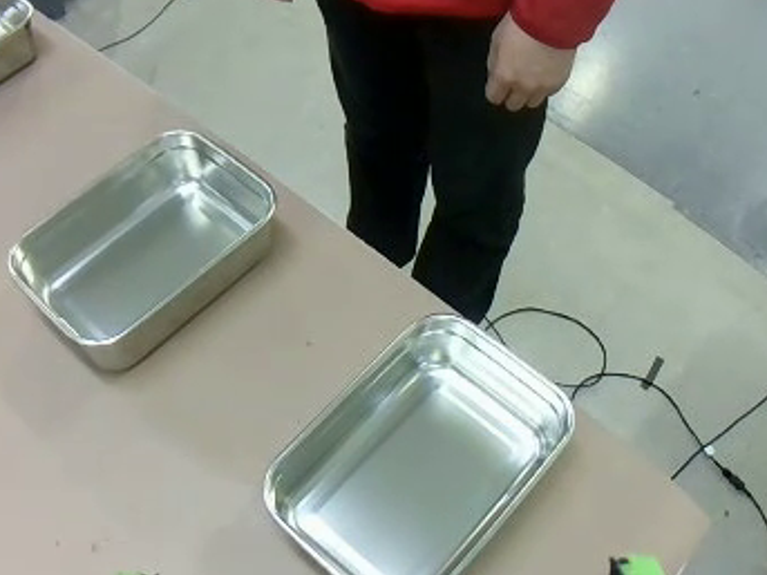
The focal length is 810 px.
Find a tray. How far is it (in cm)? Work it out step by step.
Position in the image: (414, 468)
Endpoints: (350, 388), (494, 532)
Size in the image = √((494 - 350)² + (532 - 388)²) = 204 px
Physical size ≈ 13.0 cm
Distance = focal length · physical size / size in the image = 810 · 13.0 / 204 = 51.6 cm
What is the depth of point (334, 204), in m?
1.806
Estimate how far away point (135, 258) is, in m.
0.623
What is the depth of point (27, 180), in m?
0.668
